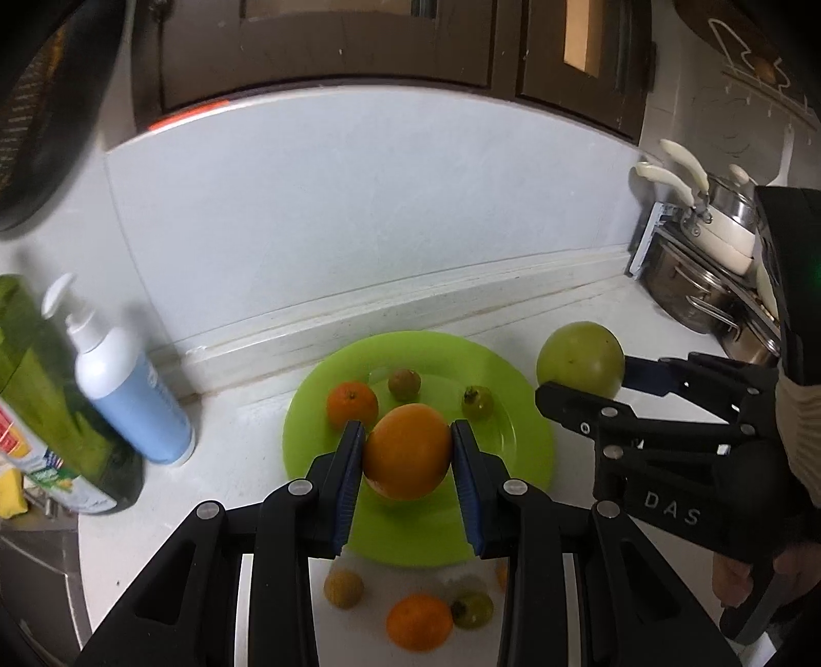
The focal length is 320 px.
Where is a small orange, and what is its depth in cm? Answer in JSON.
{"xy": [349, 401], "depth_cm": 23.9}
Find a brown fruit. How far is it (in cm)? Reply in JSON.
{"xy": [403, 383], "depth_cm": 27.1}
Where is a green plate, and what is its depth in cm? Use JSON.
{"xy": [411, 533], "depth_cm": 19.2}
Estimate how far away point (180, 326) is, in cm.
23.7
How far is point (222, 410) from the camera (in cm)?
26.9
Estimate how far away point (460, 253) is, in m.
0.332
